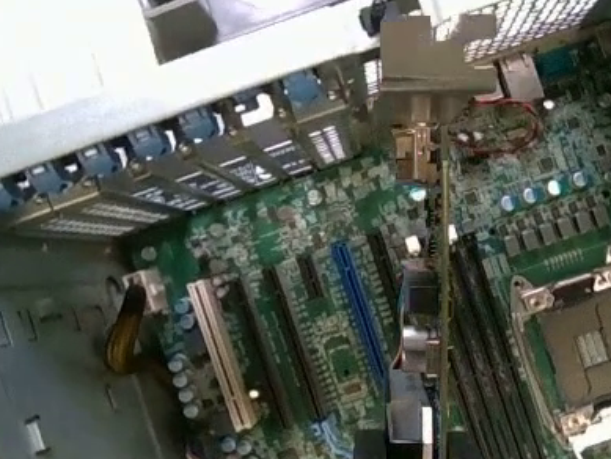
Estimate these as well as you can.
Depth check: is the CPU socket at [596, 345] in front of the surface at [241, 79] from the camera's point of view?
nope
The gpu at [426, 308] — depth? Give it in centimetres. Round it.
15 centimeters
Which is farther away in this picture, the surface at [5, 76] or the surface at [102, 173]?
the surface at [5, 76]
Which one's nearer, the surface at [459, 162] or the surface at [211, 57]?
the surface at [211, 57]
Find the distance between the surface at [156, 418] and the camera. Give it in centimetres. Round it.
34 centimeters
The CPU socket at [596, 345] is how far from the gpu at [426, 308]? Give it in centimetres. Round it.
22 centimeters
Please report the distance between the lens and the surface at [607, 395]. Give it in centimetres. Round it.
32 centimeters
